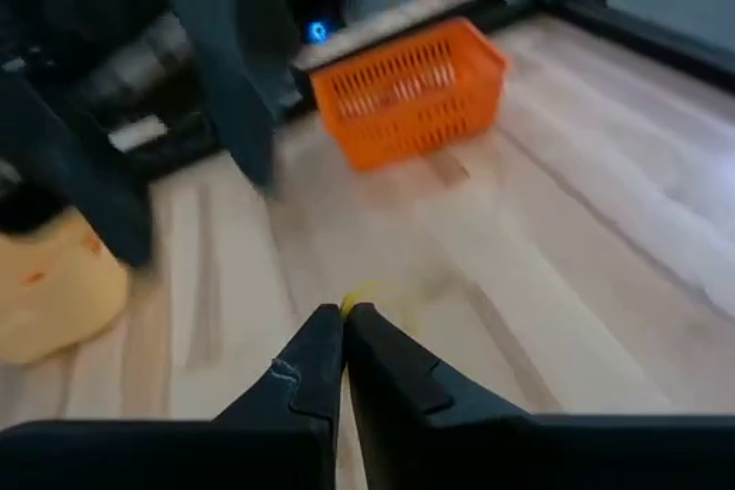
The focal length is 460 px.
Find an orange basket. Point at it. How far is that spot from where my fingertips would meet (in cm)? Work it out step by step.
Where the fingertips would meet: at (351, 328), depth ≈ 10.9 cm
Orange basket: at (410, 81), depth ≈ 45.2 cm
Forward = object depth - fingertip depth = 45.2 - 10.9 = 34.3 cm
Right of the fingertips ≈ 9.3 cm
Down from the fingertips ≈ -18.6 cm
Distance = √(forward² + right² + down²) = √(34.3² + 9.3² + (-18.6)²) = 40.1 cm
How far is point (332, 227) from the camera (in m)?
0.373
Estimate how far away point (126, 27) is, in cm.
15.6
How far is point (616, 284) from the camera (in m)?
0.258
